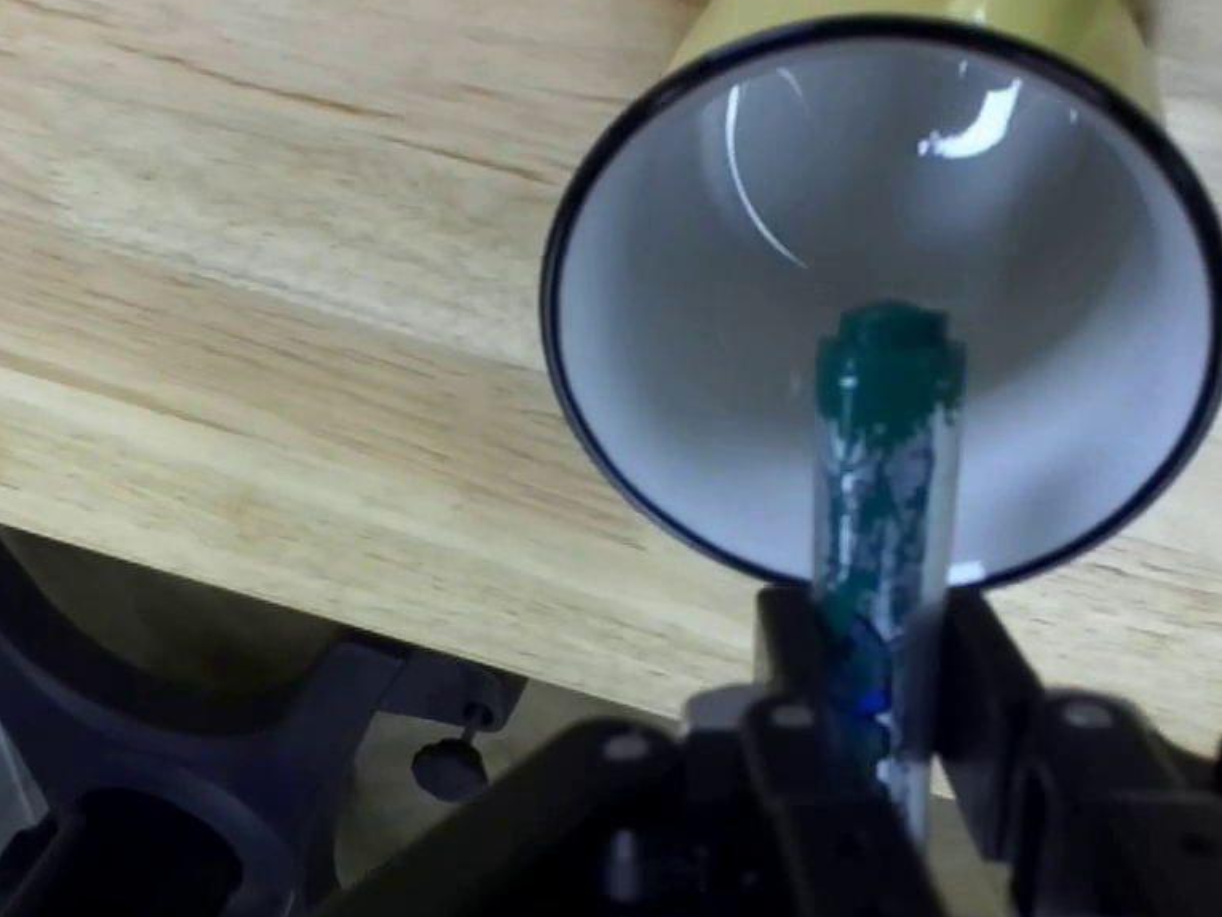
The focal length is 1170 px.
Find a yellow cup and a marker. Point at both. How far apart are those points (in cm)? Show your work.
Yellow cup: at (710, 315), depth ≈ 21.5 cm
Marker: at (890, 478), depth ≈ 15.3 cm
Gap in the image plane ≈ 3.9 cm
Depth gap = 21.5 − 15.3 = 6.2 cm
Straight-line distance = √(gap in the image plane² + depth gap²) = √(3.9² + 6.2²) = 7.3 cm
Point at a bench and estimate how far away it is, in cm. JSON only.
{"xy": [166, 254], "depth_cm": 29.2}
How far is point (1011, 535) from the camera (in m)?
0.188
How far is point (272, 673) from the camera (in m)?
1.598
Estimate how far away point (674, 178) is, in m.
0.209
